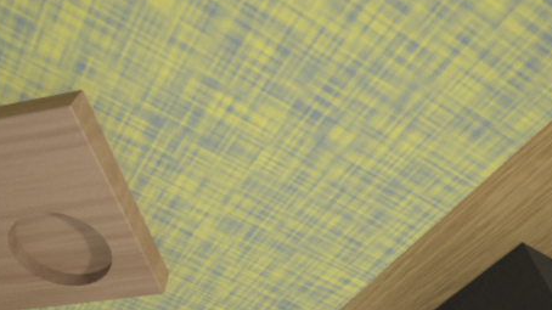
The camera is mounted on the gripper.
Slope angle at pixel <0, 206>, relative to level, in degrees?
0

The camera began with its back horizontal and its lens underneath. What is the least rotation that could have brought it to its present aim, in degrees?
35

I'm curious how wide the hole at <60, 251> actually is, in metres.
0.049

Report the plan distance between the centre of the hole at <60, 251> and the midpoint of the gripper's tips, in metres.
0.115

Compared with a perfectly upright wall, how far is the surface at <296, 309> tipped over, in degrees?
90

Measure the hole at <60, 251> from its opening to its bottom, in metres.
0.007

